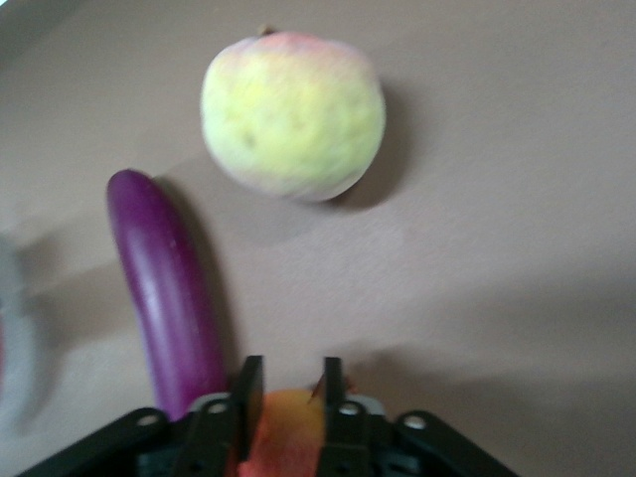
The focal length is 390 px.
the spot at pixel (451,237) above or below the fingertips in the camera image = above
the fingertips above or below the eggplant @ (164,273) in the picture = below
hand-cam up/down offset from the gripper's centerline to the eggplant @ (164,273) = 37 mm up
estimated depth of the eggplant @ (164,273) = 204 mm
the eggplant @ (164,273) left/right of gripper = left
